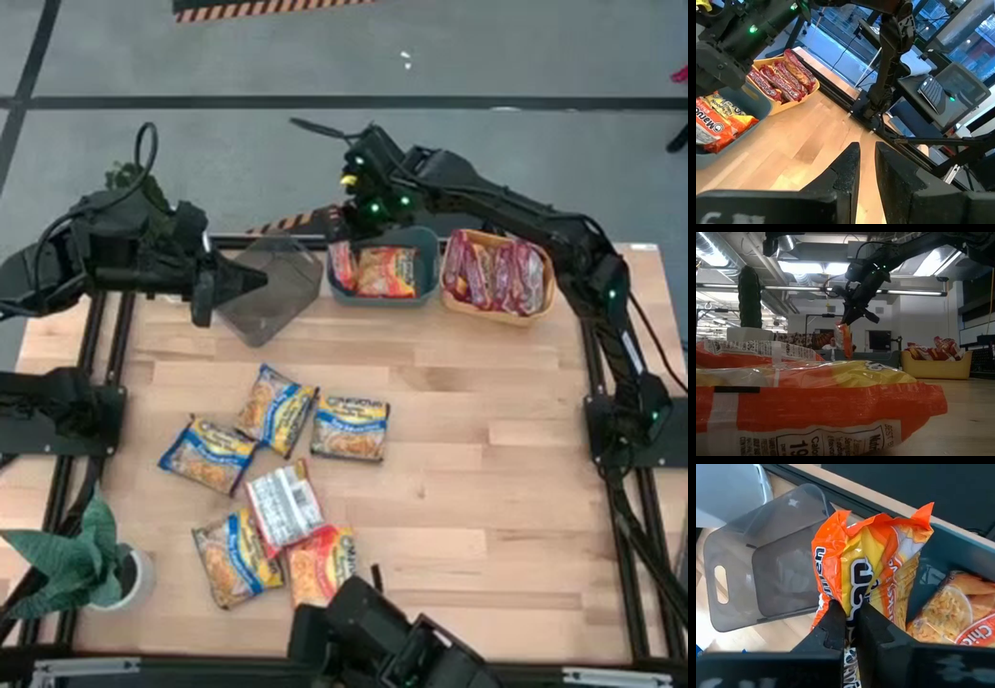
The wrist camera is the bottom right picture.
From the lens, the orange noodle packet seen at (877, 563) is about 10 centimetres away.
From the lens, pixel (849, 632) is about 9 centimetres away.
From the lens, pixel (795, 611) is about 30 centimetres away.
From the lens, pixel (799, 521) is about 30 centimetres away.
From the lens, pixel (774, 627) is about 32 centimetres away.
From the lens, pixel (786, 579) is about 31 centimetres away.
